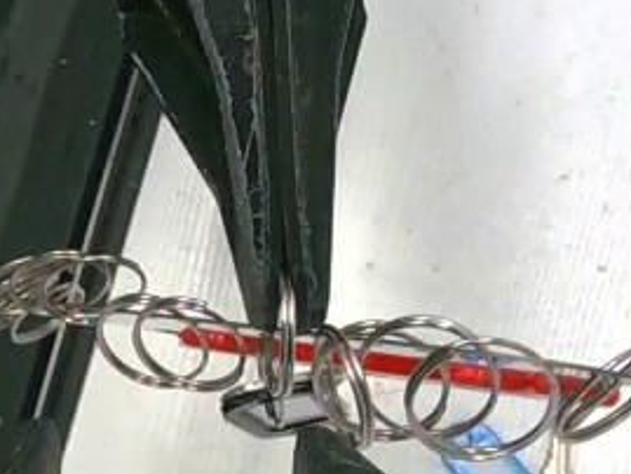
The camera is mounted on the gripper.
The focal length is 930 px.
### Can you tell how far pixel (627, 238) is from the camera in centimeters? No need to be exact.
38

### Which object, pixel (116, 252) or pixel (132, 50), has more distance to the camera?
pixel (116, 252)

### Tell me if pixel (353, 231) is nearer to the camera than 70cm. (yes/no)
yes

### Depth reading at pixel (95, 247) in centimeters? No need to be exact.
41

